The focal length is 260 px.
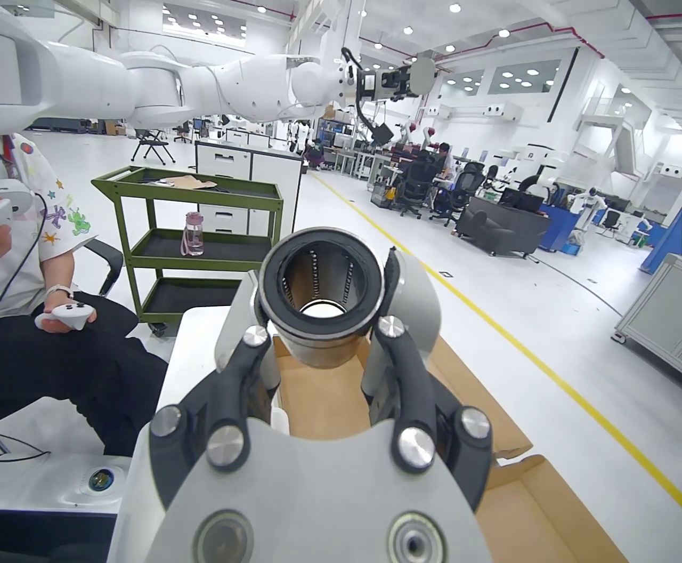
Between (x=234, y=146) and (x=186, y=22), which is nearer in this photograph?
(x=234, y=146)

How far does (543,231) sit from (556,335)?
5.873 feet

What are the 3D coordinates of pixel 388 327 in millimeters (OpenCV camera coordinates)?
(19, 20, 89)

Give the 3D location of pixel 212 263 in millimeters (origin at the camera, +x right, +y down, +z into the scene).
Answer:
(-546, -32, 1151)

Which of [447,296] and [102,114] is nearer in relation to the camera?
[102,114]

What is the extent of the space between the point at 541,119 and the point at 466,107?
1.719 meters

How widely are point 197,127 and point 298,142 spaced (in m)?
1.931

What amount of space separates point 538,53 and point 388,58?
3119mm

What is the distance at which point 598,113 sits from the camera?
12.529 ft

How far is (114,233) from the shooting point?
2.062 m

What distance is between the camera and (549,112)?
435.5 cm

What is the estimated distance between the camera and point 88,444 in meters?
0.801

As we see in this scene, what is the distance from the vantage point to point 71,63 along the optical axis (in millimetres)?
286

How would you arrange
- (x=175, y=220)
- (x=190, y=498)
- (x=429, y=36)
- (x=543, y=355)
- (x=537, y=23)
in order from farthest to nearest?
(x=429, y=36) > (x=537, y=23) > (x=175, y=220) > (x=543, y=355) > (x=190, y=498)

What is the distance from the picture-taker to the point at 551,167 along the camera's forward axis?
2757mm

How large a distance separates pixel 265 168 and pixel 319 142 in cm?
433.8

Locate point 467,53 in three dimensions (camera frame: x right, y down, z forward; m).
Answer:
(3.054, -4.911, 5.398)

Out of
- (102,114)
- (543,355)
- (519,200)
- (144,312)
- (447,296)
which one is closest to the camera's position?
(102,114)

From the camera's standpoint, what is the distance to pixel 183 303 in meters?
1.347

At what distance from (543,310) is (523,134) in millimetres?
4420

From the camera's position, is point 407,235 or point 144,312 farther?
point 407,235

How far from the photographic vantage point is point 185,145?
4548 mm

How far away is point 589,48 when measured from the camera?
3635 mm
